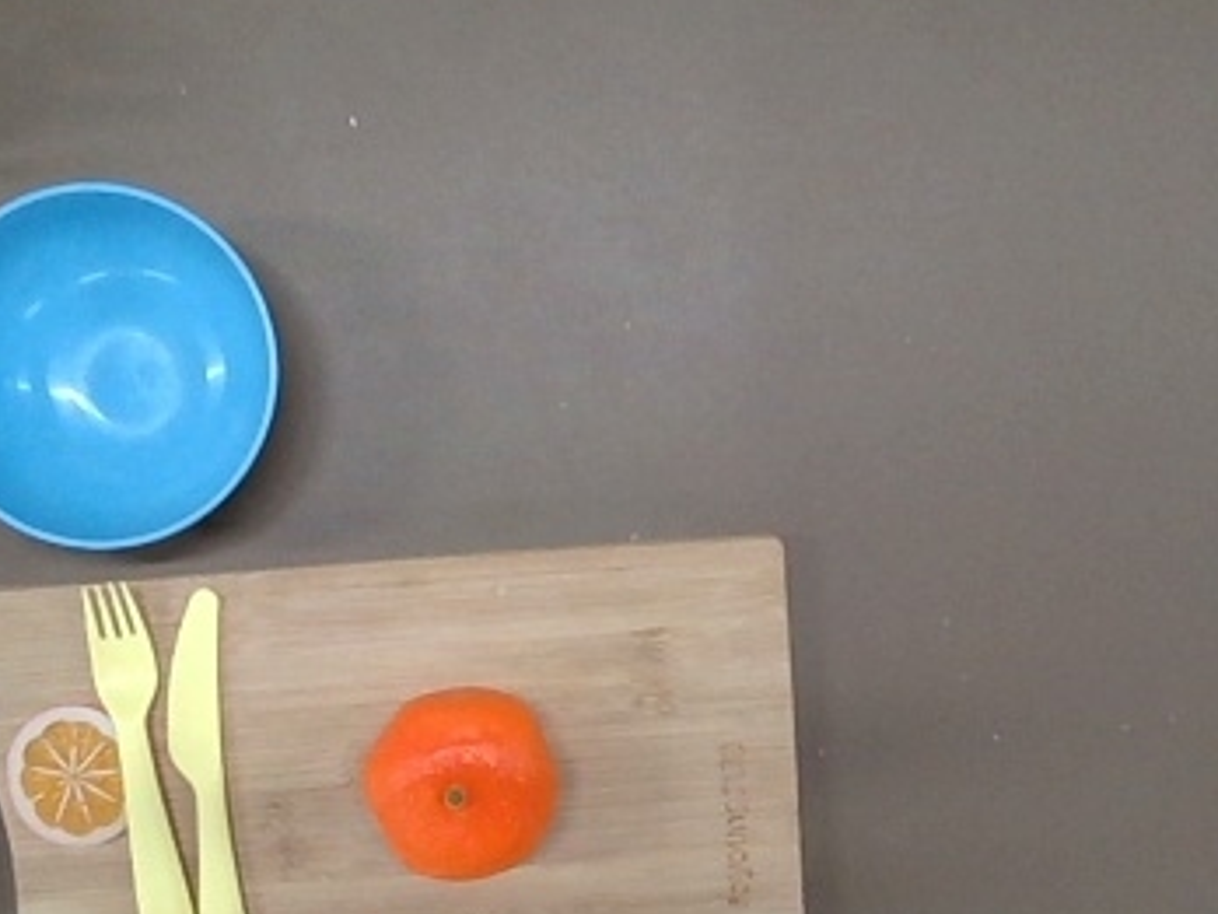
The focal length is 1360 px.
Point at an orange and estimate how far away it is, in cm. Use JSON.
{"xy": [463, 782], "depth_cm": 49.5}
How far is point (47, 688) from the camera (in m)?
0.55
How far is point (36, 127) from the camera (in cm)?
54.5
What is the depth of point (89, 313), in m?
0.53
